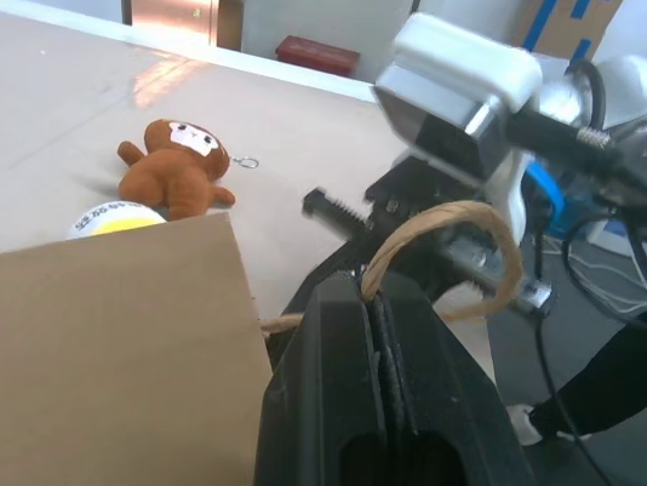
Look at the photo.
| depth reading for the spot at (47, 379) | 114mm |
| the spot at (142, 166) depth estimate | 357mm |
| the spot at (335, 95) depth (from camera) | 717mm |
| depth reading for the spot at (145, 58) | 677mm |
| the spot at (87, 205) depth value | 365mm |
